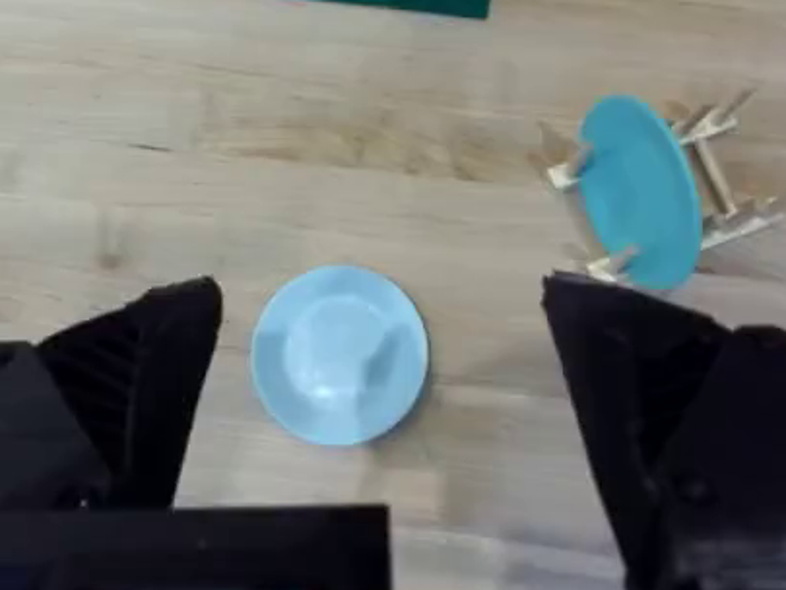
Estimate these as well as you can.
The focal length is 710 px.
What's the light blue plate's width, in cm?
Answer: The physical width of the light blue plate comes out to 11.6 cm.
